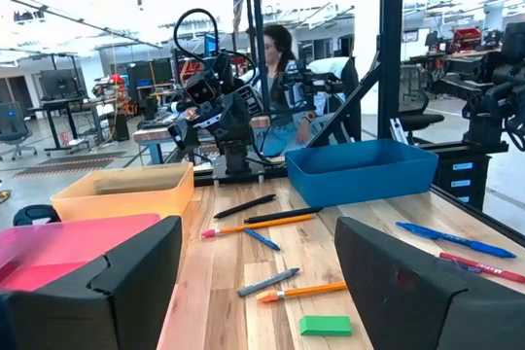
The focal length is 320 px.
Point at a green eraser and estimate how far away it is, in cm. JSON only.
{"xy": [321, 326], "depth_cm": 31.4}
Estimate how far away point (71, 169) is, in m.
4.146
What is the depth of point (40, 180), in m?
3.861
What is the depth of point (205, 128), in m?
0.647
